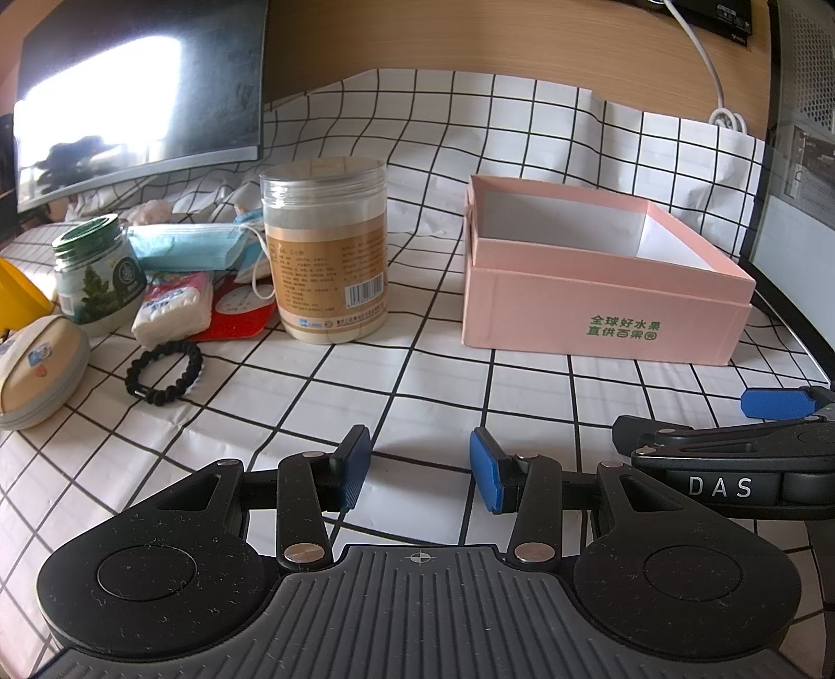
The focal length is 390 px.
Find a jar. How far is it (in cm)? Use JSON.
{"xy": [326, 250], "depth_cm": 18.2}
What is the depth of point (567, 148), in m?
0.329
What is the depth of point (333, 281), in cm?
19.1
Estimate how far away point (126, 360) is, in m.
0.198
